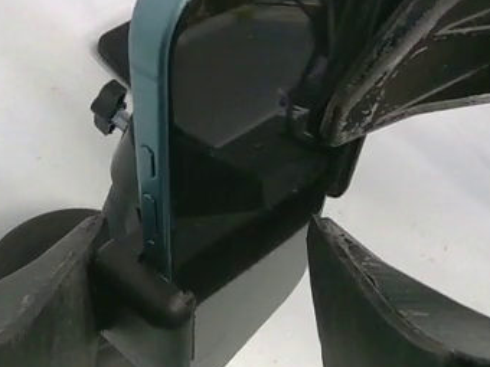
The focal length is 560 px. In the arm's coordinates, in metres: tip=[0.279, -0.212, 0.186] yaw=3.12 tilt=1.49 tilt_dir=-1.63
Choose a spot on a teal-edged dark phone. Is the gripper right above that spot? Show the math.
Teal-edged dark phone: at (241, 88)
Going straight down, the gripper lands at: (209, 216)
Offset right in the image ≈ -0.009 m, ignoring height (the point only appears right of the landing spot because of the viewpoint)
Offset up in the image ≈ 0.007 m
Image right, in the arm's axes = (cos(yaw), sin(yaw)) = (cos(3.12), sin(3.12)) = (-1.000, 0.022)
Image up, in the arm's axes = (-sin(yaw), cos(yaw)) = (-0.022, -1.000)
Move = offset right * image right + offset up * image up = -0.009 * (-1.000, 0.022) + 0.007 * (-0.022, -1.000) = (0.009, -0.007) m
Goal = tip + move = (0.279, -0.212) + (0.009, -0.007) = (0.288, -0.219) m
Length of the move = sqrt(0.009^2 + (-0.007)^2) = 0.011 m
Lined up (within 0.02 m)? 0.011 < 0.02, so yes
